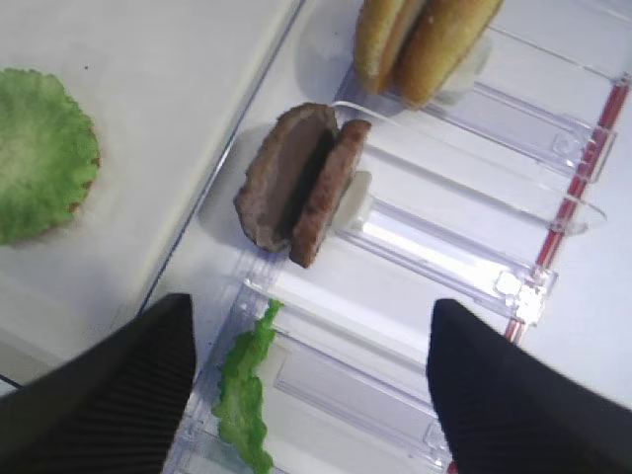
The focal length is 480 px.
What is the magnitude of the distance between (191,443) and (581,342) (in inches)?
10.31

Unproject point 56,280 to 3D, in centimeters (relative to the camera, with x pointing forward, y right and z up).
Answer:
(32.9, -17.8, -4.0)

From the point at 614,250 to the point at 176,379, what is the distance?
31.4 centimetres

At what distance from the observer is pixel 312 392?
31.7 centimetres

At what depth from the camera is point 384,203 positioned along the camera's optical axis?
331 mm

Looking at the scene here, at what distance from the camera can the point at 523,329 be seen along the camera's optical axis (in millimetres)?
318

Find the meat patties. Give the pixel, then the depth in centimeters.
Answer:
(301, 184), 26.9 centimeters

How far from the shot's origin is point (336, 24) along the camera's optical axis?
1.132ft

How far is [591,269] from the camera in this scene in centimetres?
32.2

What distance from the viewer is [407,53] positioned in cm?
28.1

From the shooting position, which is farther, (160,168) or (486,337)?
(160,168)

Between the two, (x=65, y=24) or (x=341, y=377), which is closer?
(x=341, y=377)

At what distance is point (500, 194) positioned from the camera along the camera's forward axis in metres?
0.329

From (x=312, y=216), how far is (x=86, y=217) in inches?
7.17

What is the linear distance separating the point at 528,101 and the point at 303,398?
9.97 inches

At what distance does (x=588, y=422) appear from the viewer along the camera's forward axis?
67mm

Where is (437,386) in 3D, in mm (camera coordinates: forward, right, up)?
(114, 28, -39)

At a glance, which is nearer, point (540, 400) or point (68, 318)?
point (540, 400)
